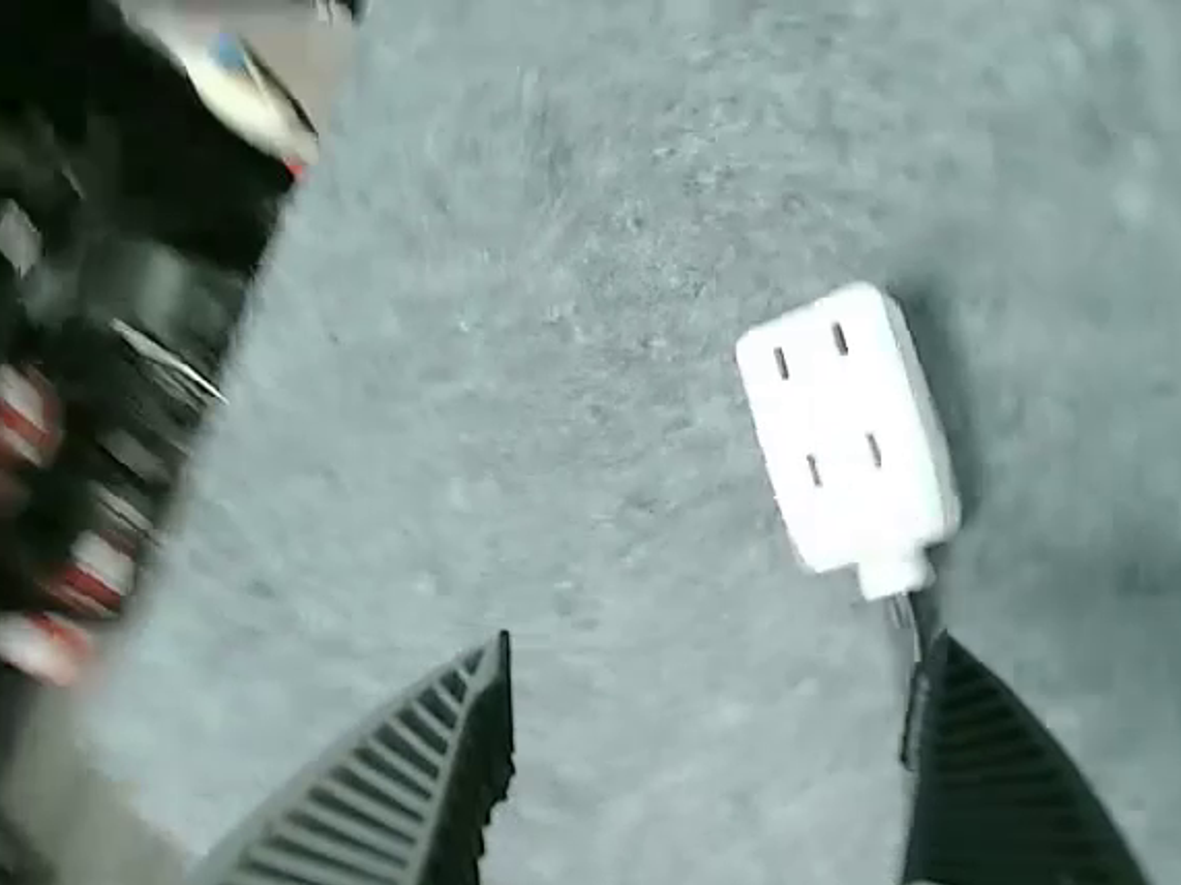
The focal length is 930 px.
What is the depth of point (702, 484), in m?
0.21
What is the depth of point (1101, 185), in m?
0.17
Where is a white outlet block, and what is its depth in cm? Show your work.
Pixel: (849, 458)
Opposite edges: (806, 305), (902, 594)
Size in the image = sqrt((902 - 806)**2 + (594 - 305)**2) = 305 px
True size ~ 5.9 cm
Depth = focal length * true size / size in the image = 930 * 5.9 / 305 = 18.0 cm
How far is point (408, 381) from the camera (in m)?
0.27
